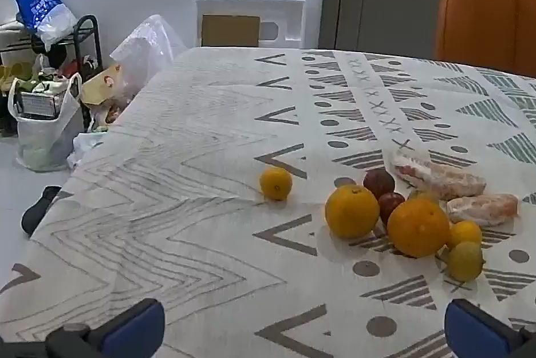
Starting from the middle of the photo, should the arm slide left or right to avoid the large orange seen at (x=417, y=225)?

left

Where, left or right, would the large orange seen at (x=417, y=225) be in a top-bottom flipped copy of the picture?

right

